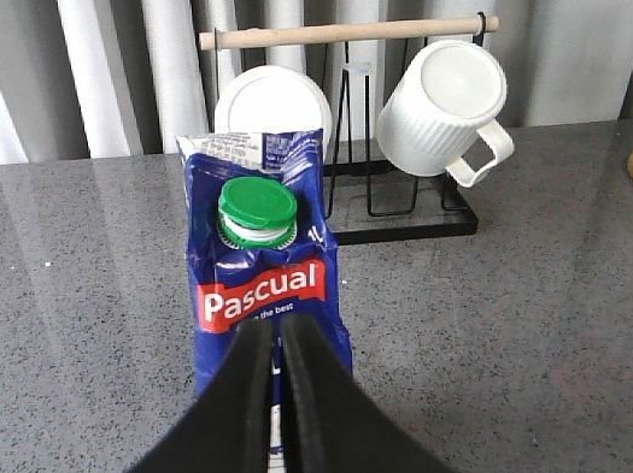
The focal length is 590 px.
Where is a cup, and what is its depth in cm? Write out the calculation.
Position in the image: (447, 99)
Edge pixels: (421, 174), (492, 57)
Size in pixels = sqrt((492 - 421)^2 + (174 - 57)^2) = 137 px
True size ≈ 11.0 cm
Depth = focal length * true size / size in pixels = 590 * 11.0 / 137 = 47.4 cm
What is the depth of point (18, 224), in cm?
55.9
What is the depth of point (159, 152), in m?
0.701
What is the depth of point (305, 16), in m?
0.641
